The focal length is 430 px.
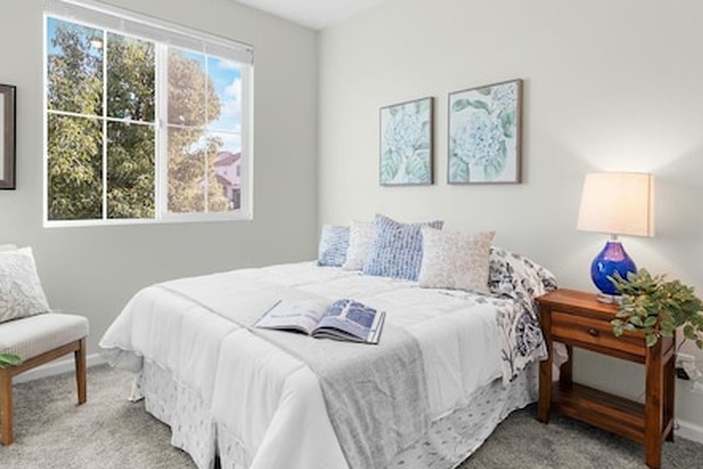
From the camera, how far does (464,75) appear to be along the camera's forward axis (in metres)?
3.05

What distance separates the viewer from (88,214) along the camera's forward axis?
2.94 meters

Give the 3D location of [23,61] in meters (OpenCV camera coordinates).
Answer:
(-2.06, -1.08, 2.46)

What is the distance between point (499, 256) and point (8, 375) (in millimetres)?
2557

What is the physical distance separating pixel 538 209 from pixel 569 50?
969 millimetres

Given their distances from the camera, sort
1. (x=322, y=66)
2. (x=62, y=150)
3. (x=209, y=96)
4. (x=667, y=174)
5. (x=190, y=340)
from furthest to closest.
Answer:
(x=322, y=66) → (x=209, y=96) → (x=62, y=150) → (x=667, y=174) → (x=190, y=340)

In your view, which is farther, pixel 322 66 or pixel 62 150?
pixel 322 66

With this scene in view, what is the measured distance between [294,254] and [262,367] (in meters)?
2.69

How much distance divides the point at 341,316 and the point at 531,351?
1.11 metres

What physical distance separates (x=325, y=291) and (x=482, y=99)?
1713mm

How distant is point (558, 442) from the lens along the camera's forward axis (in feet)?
7.26

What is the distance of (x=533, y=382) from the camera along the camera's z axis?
8.34 feet

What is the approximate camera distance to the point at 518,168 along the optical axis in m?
2.82

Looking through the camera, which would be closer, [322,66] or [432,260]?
[432,260]

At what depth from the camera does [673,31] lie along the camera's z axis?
2.20m

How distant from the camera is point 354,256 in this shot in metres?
3.02

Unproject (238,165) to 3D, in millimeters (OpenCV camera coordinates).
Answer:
(-1025, -630, 3742)

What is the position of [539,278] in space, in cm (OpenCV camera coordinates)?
(104, 23, 251)

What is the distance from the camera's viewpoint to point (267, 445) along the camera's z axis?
1328 millimetres

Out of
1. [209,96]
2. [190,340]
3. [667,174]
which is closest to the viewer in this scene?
[190,340]

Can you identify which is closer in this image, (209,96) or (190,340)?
(190,340)

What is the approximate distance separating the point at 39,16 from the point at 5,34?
0.23 metres

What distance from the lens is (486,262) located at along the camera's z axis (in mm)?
2468
